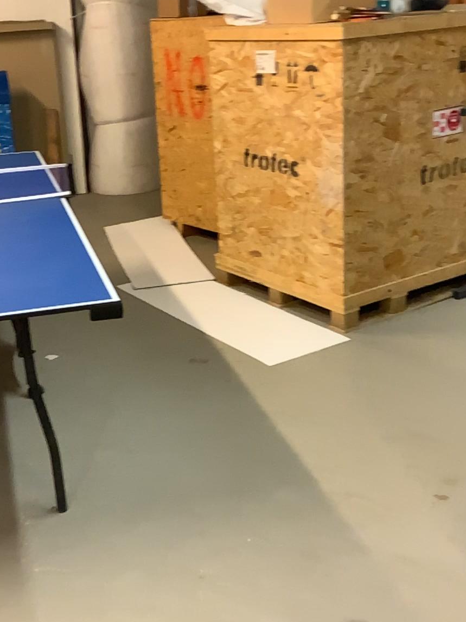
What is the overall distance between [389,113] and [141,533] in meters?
2.25

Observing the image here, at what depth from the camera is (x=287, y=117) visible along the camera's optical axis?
3.99m

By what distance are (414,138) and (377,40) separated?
526 millimetres

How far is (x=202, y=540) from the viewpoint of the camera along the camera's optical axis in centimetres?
258

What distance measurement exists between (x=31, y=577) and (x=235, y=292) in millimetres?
2377

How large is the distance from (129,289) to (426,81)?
1871 mm

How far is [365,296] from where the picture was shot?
4.12 metres

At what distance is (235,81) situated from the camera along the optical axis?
4.30 meters

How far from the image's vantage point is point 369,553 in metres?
2.50

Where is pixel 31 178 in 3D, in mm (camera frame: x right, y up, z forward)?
(-852, 558, 3586)

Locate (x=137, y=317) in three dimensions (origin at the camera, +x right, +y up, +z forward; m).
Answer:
(-0.48, -0.03, 4.30)

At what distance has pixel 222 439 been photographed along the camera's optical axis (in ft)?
10.3

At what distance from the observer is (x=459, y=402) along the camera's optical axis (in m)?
3.36

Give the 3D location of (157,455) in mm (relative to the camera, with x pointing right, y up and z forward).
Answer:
(-263, -501, 3044)

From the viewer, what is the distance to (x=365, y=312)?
168 inches

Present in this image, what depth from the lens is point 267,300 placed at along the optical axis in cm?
445
